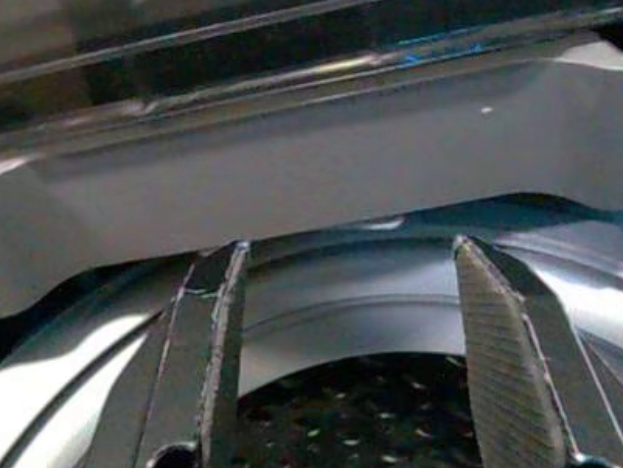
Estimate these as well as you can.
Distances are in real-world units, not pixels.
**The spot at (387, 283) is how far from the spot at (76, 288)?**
Just about 15.9 centimeters.

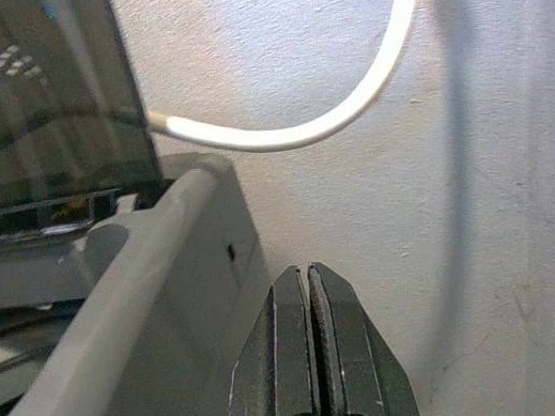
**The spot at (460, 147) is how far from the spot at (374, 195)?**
Just about 10.3 centimeters.

